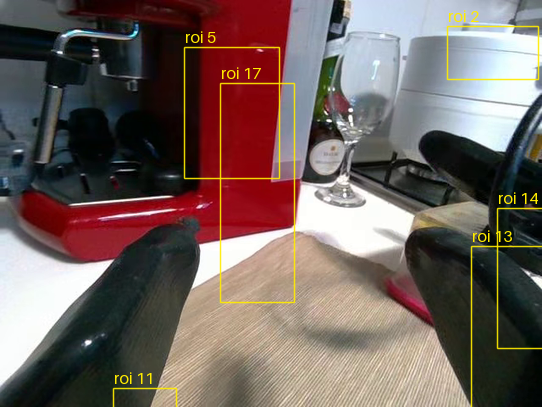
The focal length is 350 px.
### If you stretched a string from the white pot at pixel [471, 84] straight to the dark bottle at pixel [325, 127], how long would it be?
Approximately 0.191 metres.

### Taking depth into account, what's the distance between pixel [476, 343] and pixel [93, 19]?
They're about 0.322 metres apart.

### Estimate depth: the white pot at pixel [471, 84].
0.437 metres, roughly.

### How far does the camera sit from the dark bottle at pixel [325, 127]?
Estimated at 0.457 metres.

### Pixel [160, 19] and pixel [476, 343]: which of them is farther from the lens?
I'd go with pixel [160, 19].

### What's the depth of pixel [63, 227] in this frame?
0.262 metres.

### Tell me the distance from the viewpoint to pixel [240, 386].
Estimated at 0.177 metres.

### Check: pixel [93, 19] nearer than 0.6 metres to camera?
yes

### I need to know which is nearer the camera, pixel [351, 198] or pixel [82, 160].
Pixel [82, 160] is nearer.

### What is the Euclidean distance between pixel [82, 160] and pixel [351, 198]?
Roughly 0.326 metres.

